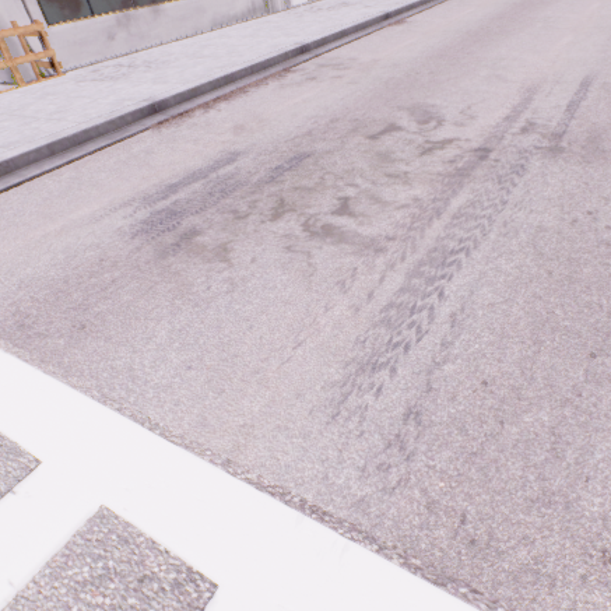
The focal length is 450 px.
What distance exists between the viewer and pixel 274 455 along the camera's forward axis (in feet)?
8.28

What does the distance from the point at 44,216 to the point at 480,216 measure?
16.5 feet

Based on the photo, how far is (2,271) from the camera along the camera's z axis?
4.67 m

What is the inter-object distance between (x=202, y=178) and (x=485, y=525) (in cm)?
523

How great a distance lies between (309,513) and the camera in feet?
7.30

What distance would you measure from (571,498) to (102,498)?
7.94 feet

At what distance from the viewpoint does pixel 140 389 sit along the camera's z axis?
3089 mm

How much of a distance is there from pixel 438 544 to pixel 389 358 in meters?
1.22

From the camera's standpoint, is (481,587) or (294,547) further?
(294,547)

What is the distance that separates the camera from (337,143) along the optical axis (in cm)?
636

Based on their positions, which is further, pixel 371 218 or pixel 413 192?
pixel 413 192

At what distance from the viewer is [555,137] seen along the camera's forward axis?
18.2 ft

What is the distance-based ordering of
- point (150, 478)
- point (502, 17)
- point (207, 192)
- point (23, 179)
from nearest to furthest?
point (150, 478)
point (207, 192)
point (23, 179)
point (502, 17)

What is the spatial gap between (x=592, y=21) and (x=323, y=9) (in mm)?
9994

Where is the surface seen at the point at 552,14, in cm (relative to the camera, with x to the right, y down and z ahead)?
(705, -824, 1242)

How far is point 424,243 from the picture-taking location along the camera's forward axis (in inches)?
158

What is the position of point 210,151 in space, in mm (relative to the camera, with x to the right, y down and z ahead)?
(-1373, -2258, 6747)

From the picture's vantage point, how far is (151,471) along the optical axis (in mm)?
2564

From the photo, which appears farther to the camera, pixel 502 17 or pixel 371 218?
pixel 502 17

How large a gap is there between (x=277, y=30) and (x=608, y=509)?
15.6 metres

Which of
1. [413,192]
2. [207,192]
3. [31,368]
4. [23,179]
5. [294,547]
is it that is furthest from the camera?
[23,179]

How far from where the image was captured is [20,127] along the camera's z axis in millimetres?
8124

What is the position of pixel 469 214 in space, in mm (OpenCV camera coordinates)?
(1622, -891, 4323)
